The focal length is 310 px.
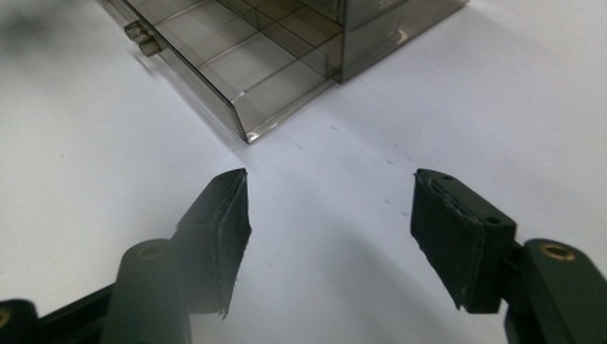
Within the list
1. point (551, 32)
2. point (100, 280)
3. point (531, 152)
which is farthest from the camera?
point (551, 32)

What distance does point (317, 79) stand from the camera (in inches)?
7.74

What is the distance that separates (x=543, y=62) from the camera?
0.639 feet

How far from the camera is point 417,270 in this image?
13.0cm

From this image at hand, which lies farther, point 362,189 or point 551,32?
point 551,32

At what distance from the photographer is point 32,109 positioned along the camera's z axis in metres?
0.200

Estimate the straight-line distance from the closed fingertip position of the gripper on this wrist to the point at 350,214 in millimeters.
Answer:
39

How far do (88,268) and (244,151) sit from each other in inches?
3.56

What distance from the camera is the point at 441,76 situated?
0.633 feet

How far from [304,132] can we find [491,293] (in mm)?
122

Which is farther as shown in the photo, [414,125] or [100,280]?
[414,125]

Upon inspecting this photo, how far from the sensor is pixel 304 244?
0.458ft

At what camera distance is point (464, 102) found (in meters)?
0.180

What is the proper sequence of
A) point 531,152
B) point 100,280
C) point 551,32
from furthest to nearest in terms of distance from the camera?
point 551,32 → point 531,152 → point 100,280

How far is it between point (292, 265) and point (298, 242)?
11 mm

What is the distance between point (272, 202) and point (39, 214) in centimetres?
12.0

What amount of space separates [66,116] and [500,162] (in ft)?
0.832

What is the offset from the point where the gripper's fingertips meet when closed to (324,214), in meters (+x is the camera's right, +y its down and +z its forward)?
(0.001, 0.013, 0.034)

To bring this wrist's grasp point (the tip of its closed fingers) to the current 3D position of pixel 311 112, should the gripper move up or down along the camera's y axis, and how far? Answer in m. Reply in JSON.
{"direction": "up", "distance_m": 0.041}

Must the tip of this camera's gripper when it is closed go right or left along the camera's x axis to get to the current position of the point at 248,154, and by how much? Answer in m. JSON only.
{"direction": "left", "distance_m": 0.038}

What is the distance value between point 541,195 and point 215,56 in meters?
0.209

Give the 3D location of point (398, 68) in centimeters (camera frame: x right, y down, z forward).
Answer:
(6.2, -6.7, 20.0)

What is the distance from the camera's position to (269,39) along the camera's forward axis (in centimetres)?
22.3

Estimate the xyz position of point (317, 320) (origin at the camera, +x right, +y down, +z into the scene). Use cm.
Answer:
(0.6, 5.9, 12.2)

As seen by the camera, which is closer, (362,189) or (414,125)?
(362,189)

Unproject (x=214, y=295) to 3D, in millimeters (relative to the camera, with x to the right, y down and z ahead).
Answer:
(-21, 29, 72)

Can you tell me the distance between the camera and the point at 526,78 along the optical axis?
0.617ft
